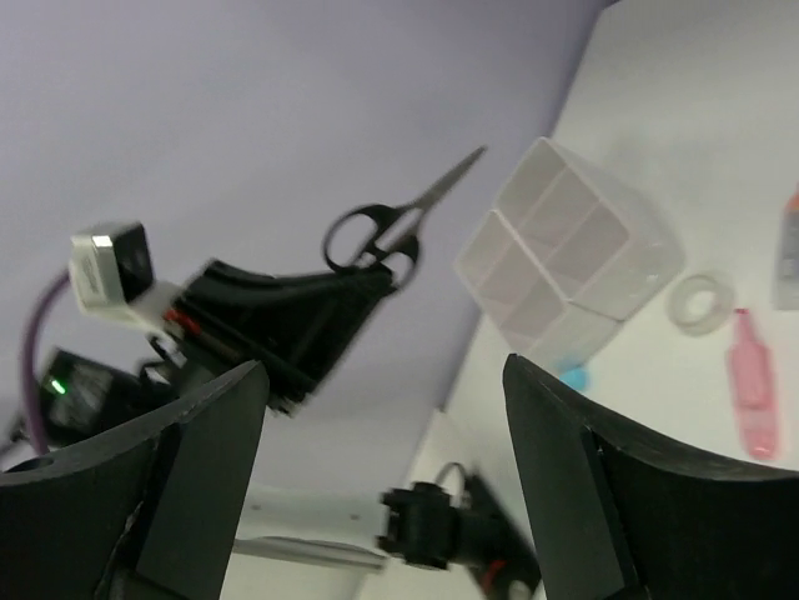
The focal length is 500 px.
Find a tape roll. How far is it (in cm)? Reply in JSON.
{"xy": [700, 305], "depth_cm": 42.9}
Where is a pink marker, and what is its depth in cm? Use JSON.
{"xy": [750, 356], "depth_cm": 36.6}
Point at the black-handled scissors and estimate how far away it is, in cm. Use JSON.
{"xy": [383, 215], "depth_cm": 29.8}
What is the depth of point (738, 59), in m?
0.48
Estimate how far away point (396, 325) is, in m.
0.82
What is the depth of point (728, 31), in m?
0.50
